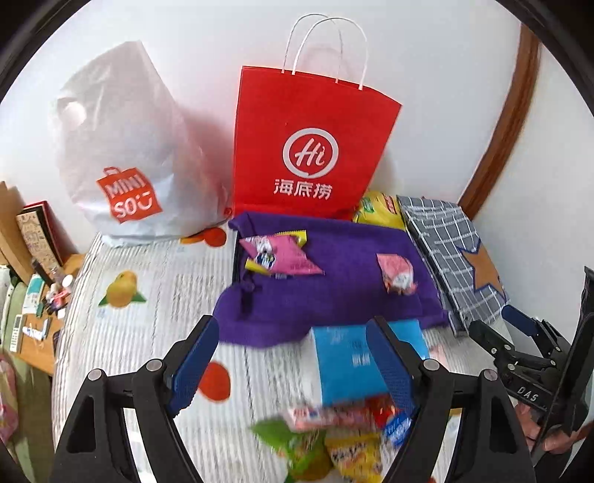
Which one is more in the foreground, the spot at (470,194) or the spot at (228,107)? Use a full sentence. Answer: Of the spot at (470,194) and the spot at (228,107), the one in front from the camera's view is the spot at (228,107).
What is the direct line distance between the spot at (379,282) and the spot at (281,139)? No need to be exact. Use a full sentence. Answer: As the crow flies, the spot at (379,282) to the spot at (281,139) is 28 centimetres.
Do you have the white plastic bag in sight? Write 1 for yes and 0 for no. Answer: 1
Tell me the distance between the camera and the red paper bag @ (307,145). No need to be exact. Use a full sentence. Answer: The camera is separated from the red paper bag @ (307,145) by 30 centimetres.
